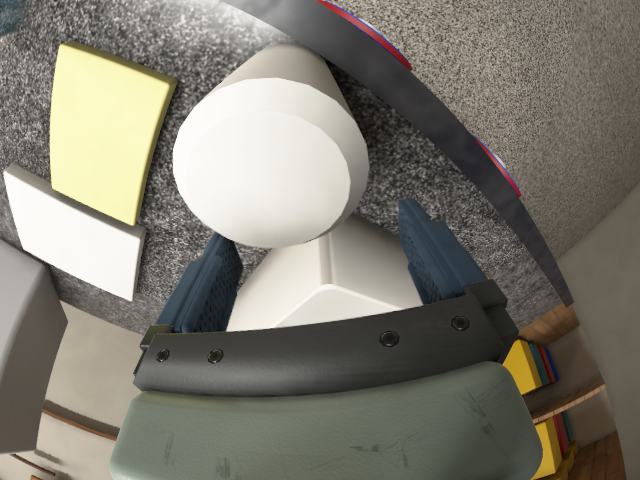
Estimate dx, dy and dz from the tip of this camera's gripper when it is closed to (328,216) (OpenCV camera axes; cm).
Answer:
(0.6, -0.8, -3.1)

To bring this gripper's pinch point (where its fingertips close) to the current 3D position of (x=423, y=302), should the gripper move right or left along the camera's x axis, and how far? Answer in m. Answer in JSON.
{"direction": "right", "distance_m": 0.047}

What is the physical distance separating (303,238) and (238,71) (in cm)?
8.9

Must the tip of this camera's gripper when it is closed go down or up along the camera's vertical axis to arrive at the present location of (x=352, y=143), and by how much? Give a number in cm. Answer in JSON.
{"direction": "up", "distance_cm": 3.5}

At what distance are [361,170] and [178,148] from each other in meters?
0.08

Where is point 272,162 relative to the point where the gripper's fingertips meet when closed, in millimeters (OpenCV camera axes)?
(-16, -27, -52)

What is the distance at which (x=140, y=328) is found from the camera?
2.053ft

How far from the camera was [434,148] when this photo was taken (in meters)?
0.30

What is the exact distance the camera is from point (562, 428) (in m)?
0.97

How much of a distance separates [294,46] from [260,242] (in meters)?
0.17

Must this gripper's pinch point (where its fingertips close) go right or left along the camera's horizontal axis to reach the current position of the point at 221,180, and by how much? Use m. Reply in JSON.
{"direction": "left", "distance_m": 0.038}

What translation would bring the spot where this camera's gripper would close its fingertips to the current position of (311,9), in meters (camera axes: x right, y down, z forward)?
(-0.005, -0.190, 0.018)

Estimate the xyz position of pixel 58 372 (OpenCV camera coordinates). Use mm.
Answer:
(-1914, 970, 1172)

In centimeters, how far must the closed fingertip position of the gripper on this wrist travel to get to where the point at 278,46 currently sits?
15.7

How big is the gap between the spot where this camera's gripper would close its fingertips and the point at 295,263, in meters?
0.17

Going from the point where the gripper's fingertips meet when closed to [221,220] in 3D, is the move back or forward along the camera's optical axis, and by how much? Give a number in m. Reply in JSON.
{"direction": "back", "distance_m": 0.033}

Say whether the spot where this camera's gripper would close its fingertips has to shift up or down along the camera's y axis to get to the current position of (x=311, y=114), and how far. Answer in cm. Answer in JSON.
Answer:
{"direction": "up", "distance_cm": 4.2}

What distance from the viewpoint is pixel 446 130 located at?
0.26 metres

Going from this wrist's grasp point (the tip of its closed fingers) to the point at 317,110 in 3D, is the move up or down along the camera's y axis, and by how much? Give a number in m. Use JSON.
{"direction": "up", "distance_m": 0.044}

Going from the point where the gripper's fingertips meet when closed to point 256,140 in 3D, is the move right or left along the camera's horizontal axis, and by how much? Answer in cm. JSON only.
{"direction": "left", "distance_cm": 2.1}
